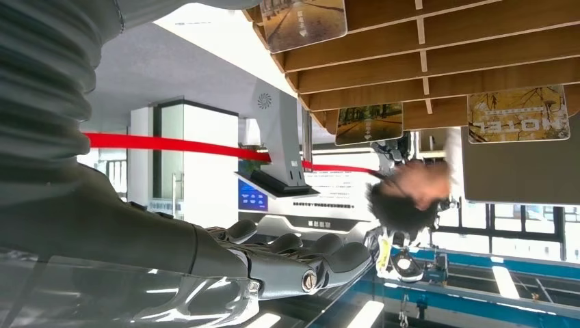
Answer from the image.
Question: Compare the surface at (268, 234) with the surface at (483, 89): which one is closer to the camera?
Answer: The surface at (483, 89), it seems.

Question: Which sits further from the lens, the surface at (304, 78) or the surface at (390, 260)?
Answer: The surface at (390, 260).

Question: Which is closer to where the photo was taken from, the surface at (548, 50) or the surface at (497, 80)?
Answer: I'd say the surface at (548, 50).

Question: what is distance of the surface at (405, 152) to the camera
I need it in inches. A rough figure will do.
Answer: The depth is 81 inches.

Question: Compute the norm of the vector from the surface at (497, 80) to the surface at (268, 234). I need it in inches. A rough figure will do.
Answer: Around 346 inches.

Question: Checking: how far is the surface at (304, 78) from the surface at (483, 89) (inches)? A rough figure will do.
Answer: approx 6 inches

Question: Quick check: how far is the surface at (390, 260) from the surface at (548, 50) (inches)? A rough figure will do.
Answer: Around 89 inches, point to point.

